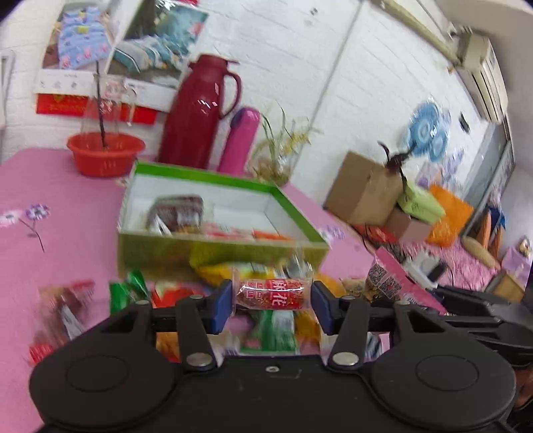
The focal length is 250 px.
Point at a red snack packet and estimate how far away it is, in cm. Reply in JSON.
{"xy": [273, 295], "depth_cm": 13.6}
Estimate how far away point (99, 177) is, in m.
0.404
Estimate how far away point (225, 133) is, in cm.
66.1
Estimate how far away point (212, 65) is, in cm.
45.9
